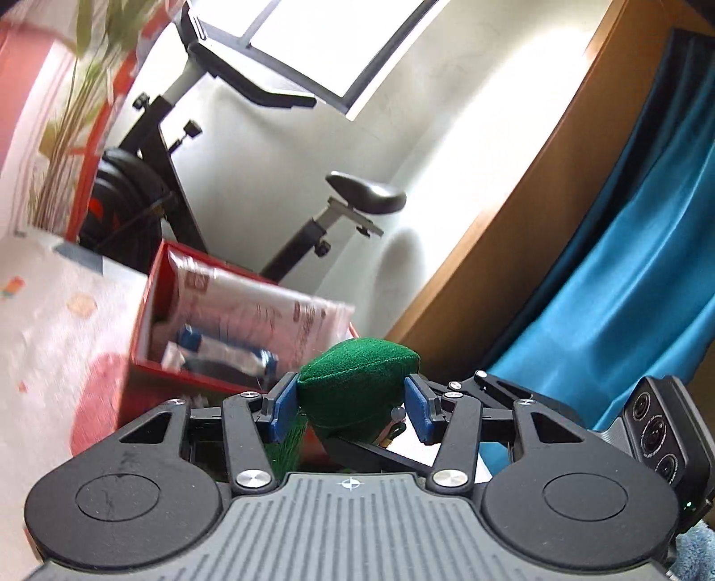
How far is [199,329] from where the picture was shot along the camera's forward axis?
37.0cm

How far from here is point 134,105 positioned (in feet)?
2.011

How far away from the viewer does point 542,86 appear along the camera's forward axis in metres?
0.709

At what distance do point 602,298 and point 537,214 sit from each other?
1.015ft

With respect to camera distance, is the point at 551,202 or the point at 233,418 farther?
the point at 551,202

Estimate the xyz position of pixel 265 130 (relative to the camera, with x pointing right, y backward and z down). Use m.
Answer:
(-0.298, -1.005, -0.579)

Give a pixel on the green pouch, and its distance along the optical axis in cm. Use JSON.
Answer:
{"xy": [357, 384], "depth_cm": 14.1}

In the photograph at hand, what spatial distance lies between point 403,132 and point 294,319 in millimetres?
996

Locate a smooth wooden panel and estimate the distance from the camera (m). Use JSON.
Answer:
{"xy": [536, 187], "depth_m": 0.704}

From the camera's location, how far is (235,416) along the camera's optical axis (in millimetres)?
84

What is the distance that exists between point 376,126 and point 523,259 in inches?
28.10

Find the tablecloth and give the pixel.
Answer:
[39, 330]

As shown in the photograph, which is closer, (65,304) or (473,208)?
(65,304)

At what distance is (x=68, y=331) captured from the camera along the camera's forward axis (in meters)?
0.290

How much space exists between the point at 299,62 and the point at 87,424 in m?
1.320

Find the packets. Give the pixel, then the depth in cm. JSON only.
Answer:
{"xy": [250, 308], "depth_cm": 41.0}

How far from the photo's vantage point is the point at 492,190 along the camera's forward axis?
0.768 meters

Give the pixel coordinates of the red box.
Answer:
[154, 308]

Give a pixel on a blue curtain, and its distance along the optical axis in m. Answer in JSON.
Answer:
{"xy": [625, 286], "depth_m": 0.490}

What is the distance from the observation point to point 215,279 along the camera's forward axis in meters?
0.386

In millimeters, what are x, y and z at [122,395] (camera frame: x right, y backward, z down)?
(-180, -209, 74)

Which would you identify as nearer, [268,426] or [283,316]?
[268,426]

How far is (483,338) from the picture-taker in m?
0.912
